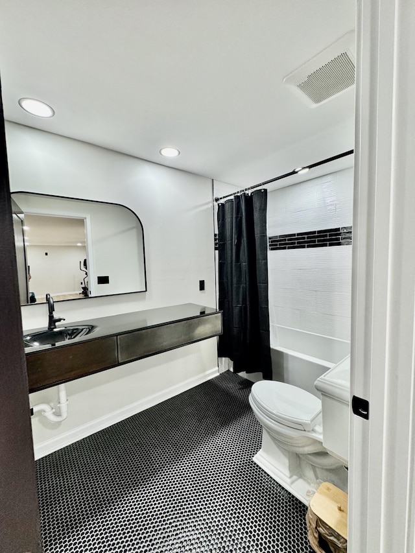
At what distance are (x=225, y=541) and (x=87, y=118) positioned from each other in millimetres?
2397

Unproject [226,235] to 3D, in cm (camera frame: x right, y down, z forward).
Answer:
(20, -43, 244)

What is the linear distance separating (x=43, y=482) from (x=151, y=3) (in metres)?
2.42

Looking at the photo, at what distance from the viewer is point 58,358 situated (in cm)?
120

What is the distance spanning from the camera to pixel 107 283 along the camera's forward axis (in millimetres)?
1863

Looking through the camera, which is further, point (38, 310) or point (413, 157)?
point (38, 310)

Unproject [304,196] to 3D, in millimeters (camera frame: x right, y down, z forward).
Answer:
(1081, -890, 2572)

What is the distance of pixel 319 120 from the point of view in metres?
1.48

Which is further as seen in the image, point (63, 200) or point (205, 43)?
point (63, 200)

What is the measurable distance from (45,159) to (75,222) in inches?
17.1

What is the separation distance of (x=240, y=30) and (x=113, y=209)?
1.38 meters

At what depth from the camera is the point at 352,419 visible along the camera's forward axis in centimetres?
62

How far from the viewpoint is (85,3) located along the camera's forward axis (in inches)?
31.8

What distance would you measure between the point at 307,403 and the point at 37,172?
2.32 meters

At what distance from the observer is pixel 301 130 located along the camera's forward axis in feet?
5.22

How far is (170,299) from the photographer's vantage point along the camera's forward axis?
2234 millimetres

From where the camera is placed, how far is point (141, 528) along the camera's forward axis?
1.15 meters

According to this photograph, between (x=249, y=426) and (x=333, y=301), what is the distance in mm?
1450

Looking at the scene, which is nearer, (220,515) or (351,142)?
(220,515)

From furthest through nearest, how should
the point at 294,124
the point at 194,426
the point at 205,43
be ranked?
the point at 194,426, the point at 294,124, the point at 205,43

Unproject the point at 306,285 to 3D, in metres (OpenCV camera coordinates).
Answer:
(1.12, 0.10, 2.61)

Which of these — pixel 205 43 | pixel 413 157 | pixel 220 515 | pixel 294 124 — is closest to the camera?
pixel 413 157

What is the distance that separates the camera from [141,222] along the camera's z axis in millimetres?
2008
